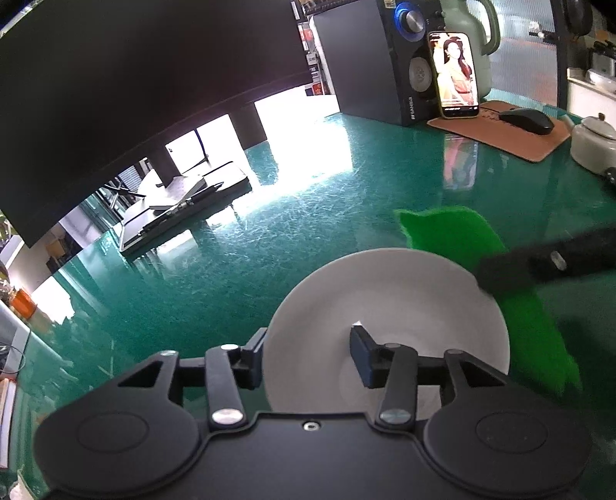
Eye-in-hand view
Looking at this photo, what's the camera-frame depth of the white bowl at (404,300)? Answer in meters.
0.144 m from the camera.
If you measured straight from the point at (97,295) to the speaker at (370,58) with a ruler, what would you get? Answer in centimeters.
It's about 56.2 cm.
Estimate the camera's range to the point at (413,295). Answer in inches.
Depth: 5.6 in.
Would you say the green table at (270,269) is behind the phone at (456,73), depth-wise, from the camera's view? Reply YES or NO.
NO.
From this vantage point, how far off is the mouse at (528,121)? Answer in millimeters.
It's roughly 322 mm from the lens.
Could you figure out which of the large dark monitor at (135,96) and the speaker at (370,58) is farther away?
The farther one is the speaker.
